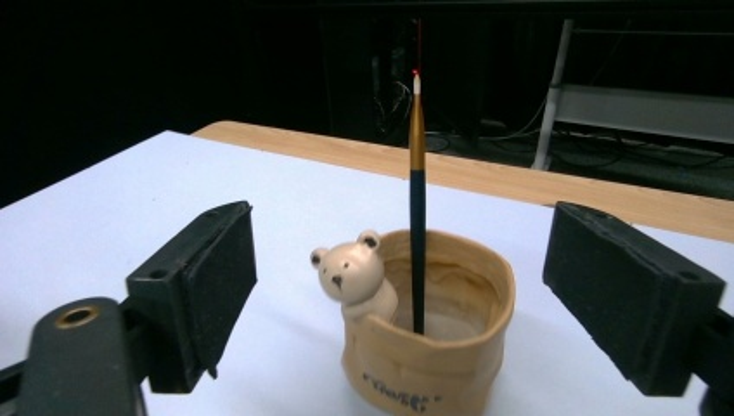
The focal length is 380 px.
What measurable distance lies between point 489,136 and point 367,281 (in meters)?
1.933

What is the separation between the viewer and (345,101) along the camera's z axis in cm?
156.1

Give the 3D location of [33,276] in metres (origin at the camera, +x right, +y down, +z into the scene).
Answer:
(-0.285, 0.059, 0.321)

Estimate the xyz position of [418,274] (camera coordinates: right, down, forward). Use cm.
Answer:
(2.7, 3.4, 19.2)

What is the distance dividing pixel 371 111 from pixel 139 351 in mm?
1583

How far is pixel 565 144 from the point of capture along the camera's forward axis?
186.5cm

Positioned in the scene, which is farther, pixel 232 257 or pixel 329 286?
pixel 329 286

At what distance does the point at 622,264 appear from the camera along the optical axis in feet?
0.240

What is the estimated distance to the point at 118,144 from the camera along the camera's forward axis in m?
1.156

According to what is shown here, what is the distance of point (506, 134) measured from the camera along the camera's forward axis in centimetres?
187.8

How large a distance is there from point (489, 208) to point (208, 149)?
0.365 m

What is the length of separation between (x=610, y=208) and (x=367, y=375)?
0.948ft

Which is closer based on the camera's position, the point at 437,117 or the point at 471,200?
the point at 471,200

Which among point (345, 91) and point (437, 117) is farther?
point (437, 117)

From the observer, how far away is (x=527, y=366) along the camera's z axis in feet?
0.692

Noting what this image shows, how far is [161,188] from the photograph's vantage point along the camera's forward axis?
1.395ft

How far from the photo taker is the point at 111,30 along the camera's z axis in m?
1.073

